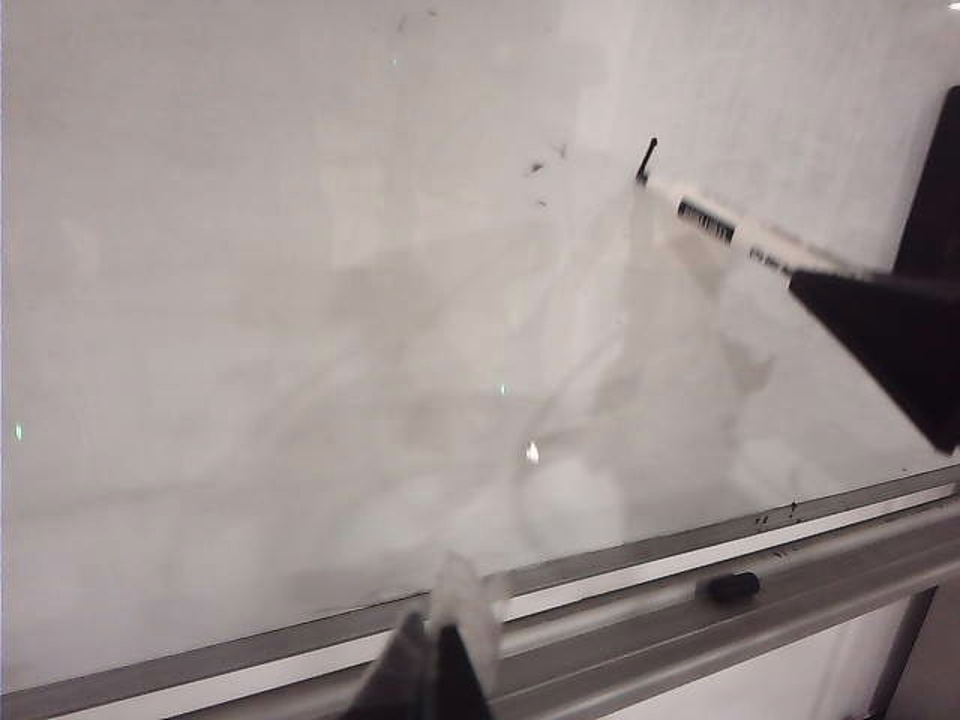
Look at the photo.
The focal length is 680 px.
To line up with the whiteboard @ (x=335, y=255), the gripper must shift left.
Along the gripper's pointing direction, the whiteboard lies ahead of the fingertips by 20 cm.
